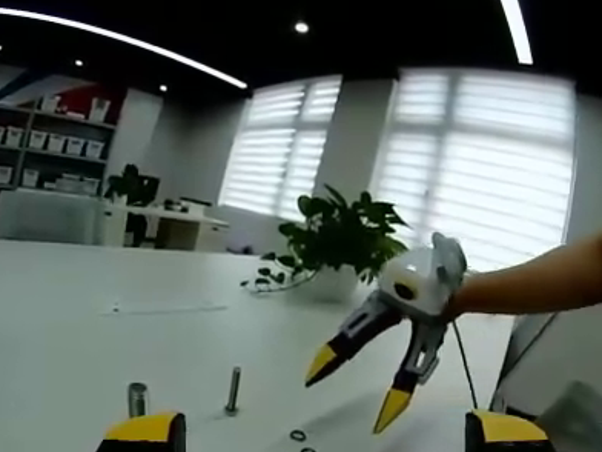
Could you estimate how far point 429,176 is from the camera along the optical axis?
2.562 meters

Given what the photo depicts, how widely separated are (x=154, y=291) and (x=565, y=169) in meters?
2.611

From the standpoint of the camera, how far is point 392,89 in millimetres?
2906

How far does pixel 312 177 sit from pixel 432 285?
3209 millimetres

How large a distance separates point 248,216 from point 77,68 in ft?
11.891

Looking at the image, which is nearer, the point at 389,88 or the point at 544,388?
the point at 544,388

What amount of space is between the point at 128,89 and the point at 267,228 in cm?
335.8

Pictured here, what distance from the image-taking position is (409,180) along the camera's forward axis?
8.783 ft

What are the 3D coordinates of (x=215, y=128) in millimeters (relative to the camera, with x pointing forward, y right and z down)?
(4836, -1326, -1555)

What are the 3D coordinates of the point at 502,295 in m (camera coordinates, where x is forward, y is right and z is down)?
(0.317, 0.234, 0.073)

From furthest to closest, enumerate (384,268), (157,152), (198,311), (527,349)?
1. (157,152)
2. (527,349)
3. (198,311)
4. (384,268)

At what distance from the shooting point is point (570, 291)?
0.274 m

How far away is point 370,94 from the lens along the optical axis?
120.69 inches

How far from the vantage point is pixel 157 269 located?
0.886 metres

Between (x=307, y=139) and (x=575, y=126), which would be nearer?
(x=575, y=126)

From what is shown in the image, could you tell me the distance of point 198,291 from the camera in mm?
776

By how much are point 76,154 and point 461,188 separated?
4829mm

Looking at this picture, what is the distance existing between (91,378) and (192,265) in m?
0.765

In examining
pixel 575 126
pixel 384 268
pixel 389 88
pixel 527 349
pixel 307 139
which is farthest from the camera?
pixel 307 139

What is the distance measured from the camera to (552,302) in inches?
11.30

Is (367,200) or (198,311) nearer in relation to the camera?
(198,311)

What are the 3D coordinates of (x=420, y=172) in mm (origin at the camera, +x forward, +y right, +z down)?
(2625, 1002, -474)

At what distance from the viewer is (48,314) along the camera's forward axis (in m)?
0.409
